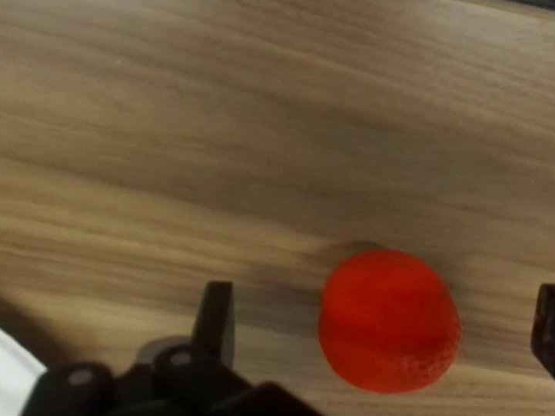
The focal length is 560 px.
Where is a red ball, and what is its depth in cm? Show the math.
Location: (388, 322)
Opposite edges: (321, 313), (461, 331)
Apparent span = sqrt((461 - 321)**2 + (331 - 313)**2) = 141 px
Actual span ~ 4.2 cm
Depth = focal length * actual span / apparent span = 560 * 4.2 / 141 = 16.7 cm
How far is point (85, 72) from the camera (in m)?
0.171
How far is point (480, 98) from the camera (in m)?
0.179
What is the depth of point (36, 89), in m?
0.172
